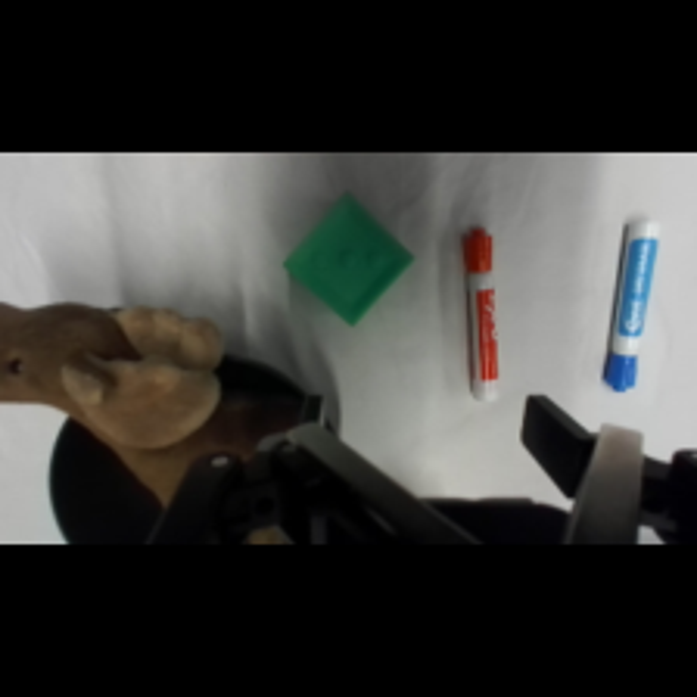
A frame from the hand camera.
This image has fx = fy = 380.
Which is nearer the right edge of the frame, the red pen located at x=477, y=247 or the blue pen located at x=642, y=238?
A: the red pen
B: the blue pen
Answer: B: the blue pen
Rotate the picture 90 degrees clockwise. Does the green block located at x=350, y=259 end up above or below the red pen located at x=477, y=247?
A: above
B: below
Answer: A: above
